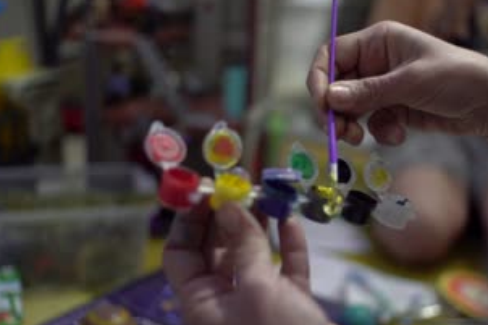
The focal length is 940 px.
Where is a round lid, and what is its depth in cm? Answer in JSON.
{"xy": [222, 147], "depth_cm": 54.2}
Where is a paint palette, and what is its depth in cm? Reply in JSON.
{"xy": [273, 183], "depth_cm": 51.7}
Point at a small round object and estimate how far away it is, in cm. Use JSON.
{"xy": [474, 295], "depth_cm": 79.7}
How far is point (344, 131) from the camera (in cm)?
52.8
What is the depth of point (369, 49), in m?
0.55
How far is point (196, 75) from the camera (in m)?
0.91
